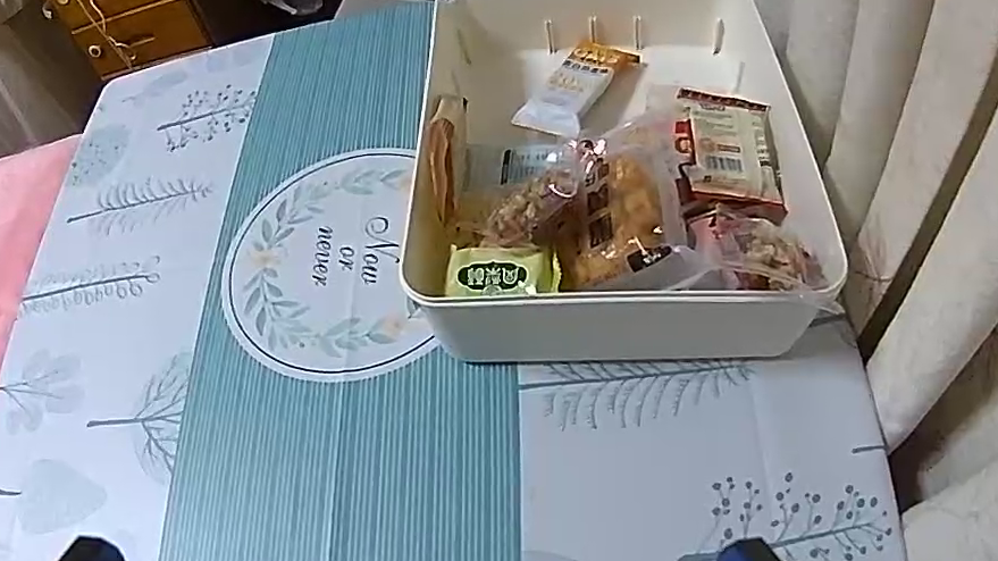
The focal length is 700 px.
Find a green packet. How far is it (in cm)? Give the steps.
Pixel: (500, 275)
Opposite edges: (446, 273), (558, 273)
Span in the image = 558 − 446 = 112 px
Actual span ≈ 6.4 cm
Distance from the camera = focal length × actual span / span in the image = 700 × 6.4 / 112 = 40.0 cm
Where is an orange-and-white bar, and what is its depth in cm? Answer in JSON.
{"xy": [577, 88], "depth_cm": 50.6}
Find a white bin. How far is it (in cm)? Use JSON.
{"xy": [628, 332], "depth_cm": 38.2}
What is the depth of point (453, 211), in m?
0.421
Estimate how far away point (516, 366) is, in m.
0.437
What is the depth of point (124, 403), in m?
0.490
